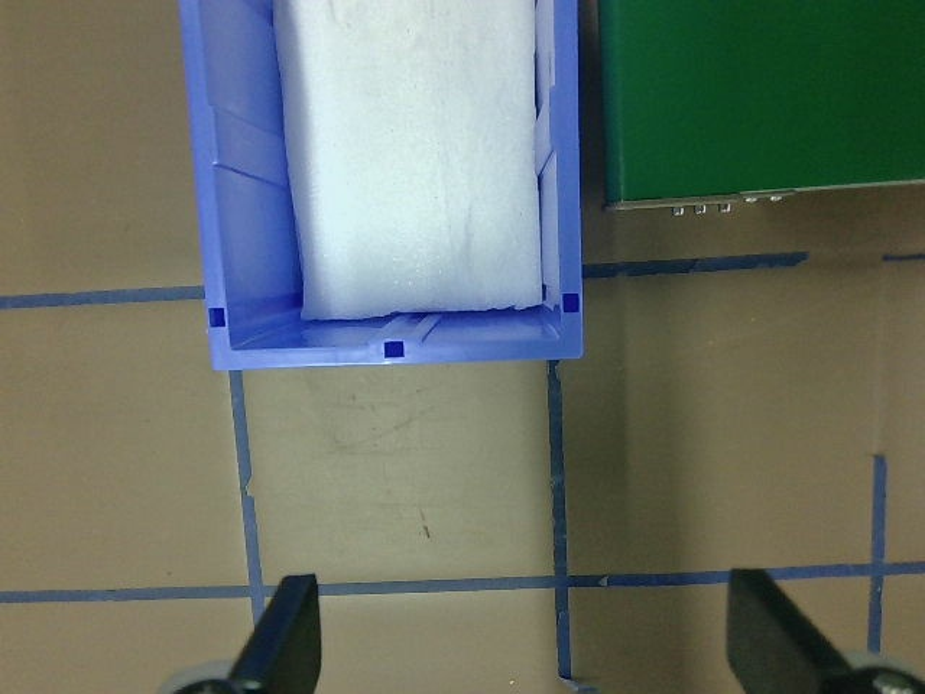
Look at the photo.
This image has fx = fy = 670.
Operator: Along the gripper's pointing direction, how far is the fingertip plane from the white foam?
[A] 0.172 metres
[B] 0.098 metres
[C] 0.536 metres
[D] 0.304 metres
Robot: [D] 0.304 metres
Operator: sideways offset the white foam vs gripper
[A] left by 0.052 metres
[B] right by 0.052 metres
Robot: [A] left by 0.052 metres
